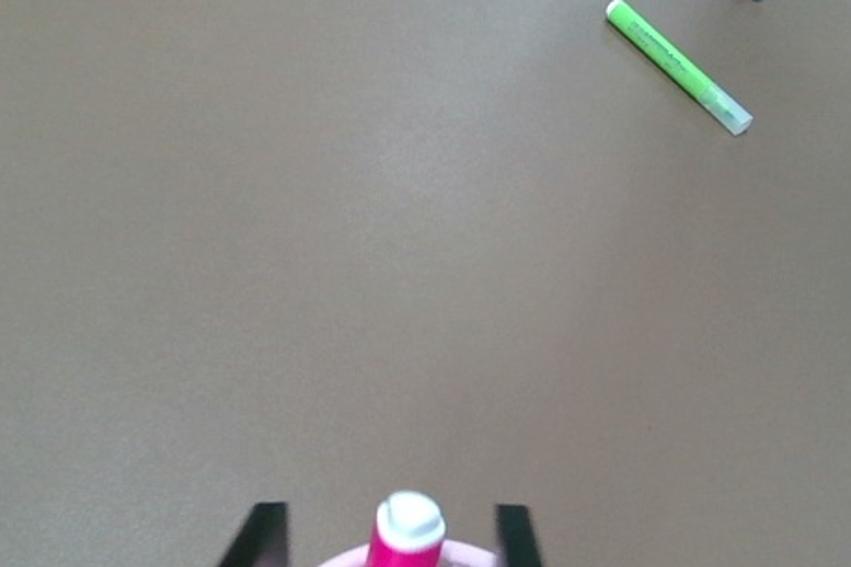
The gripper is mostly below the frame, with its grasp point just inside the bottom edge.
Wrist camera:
The pink marker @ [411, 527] sits 1 inch from the gripper's fingertips.
